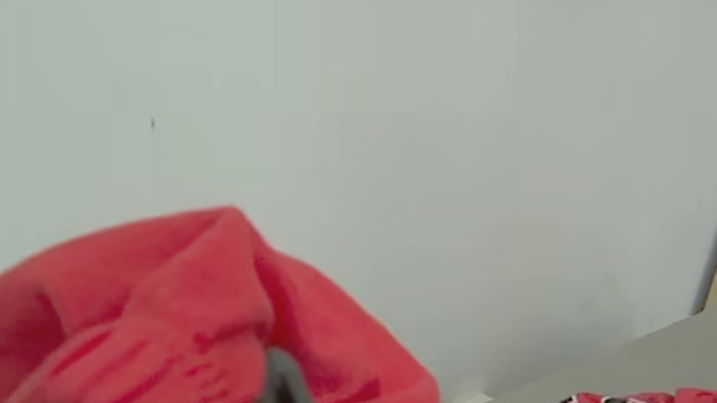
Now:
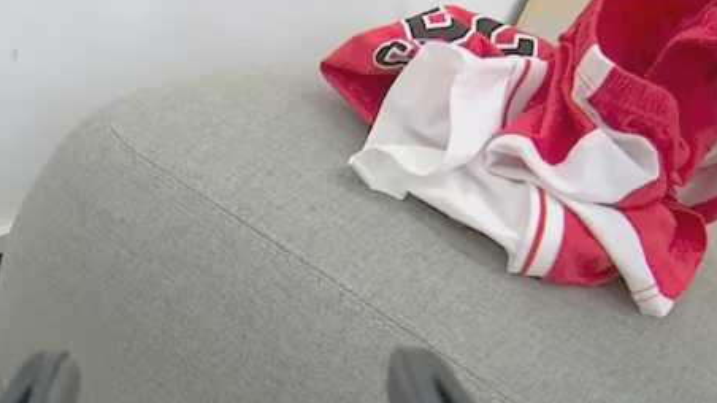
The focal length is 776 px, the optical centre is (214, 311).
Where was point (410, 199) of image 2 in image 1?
out of view
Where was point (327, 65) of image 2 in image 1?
out of view
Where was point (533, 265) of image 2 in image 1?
out of view
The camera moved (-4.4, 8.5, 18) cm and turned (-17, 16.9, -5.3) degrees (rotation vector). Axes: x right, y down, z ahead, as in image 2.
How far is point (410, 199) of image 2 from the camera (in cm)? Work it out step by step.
Same point in image 1: out of view, so can't triangulate
Depth ≈ 43.5 cm
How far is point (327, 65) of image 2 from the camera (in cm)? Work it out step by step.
Same point in image 1: out of view, so can't triangulate
Depth ≈ 49.8 cm
